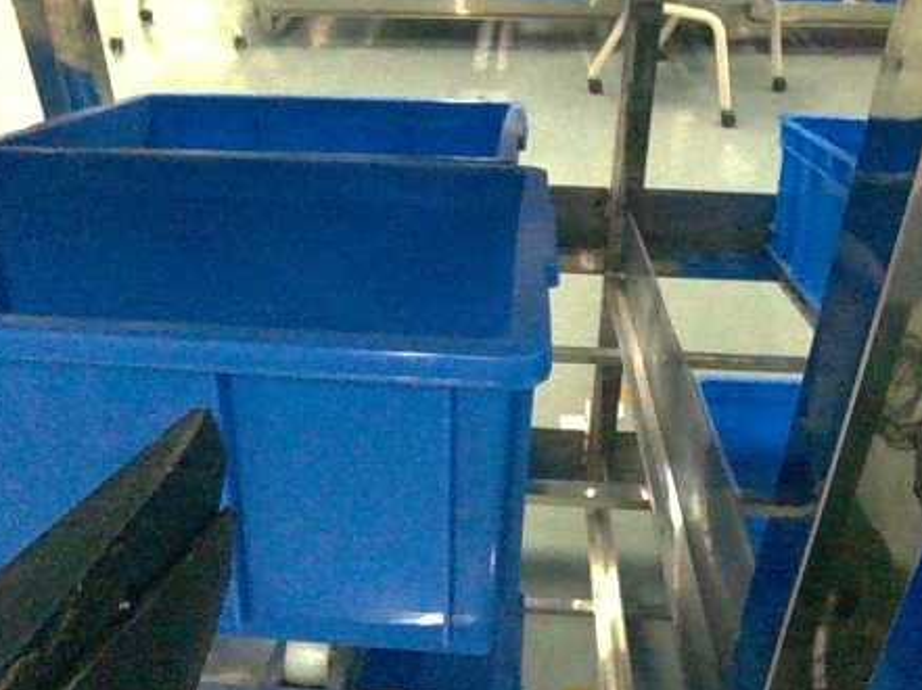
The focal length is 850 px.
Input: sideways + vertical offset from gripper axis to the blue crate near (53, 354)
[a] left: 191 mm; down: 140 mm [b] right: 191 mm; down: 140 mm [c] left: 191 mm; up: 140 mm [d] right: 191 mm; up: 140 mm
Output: a
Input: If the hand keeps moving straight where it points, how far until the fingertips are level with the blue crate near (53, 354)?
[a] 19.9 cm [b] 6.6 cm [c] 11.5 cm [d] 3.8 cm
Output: a
